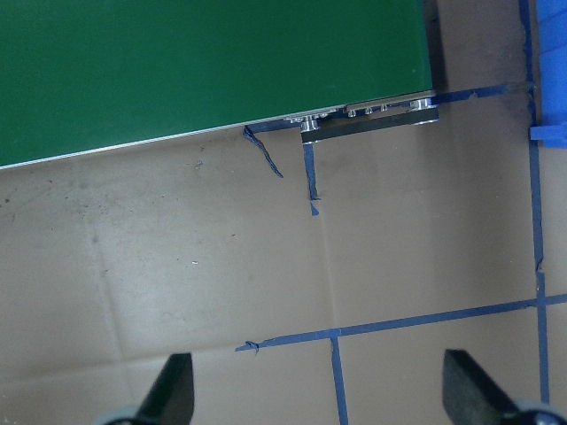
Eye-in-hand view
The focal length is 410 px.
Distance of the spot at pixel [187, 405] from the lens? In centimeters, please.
13.9

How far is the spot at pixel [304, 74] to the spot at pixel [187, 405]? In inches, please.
11.4

